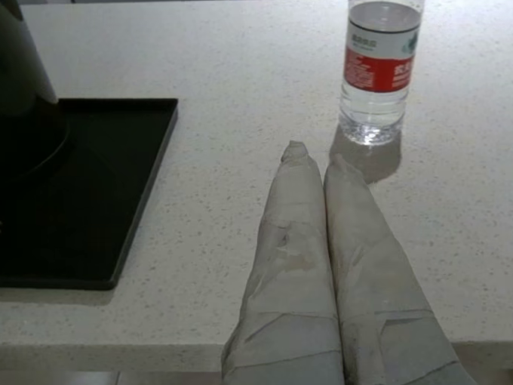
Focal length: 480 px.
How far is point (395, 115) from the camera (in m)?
0.45
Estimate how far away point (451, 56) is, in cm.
58.3
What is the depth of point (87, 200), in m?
0.41
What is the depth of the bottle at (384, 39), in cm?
40.5
